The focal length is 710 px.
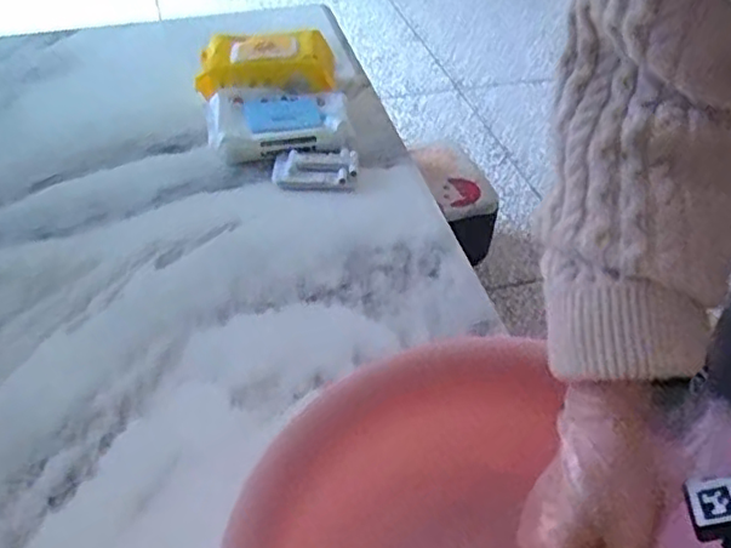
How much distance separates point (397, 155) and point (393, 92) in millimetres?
1216

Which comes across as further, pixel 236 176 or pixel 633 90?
pixel 236 176

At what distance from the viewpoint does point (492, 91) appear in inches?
84.00

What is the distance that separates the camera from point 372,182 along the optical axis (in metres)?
0.902

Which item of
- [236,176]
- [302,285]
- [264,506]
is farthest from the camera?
[236,176]

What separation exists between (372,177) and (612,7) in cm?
56.6

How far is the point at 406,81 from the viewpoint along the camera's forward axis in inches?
84.75

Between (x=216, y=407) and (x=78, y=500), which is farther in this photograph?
(x=216, y=407)

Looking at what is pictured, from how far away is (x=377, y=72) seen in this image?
219.1cm

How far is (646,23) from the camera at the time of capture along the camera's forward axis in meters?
0.342

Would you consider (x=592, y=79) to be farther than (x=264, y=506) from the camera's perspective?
No

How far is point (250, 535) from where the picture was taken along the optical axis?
44.3cm

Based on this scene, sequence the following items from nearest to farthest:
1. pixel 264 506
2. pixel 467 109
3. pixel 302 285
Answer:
pixel 264 506 → pixel 302 285 → pixel 467 109

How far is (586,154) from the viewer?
39.0 centimetres

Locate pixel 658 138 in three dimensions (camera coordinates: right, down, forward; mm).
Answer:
(156, -72, 379)

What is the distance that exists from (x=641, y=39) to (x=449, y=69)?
76.85 inches

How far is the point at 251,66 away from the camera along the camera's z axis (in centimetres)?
98.5

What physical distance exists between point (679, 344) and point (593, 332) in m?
0.046

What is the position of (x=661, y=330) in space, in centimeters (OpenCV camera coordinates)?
(15.8, 3.0, 38.3)

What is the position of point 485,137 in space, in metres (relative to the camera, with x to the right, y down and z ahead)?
(0.332, -0.378, 1.970)

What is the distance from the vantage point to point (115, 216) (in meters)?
0.855

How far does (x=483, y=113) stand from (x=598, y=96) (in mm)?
1710

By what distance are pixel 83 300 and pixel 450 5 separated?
2.254 metres
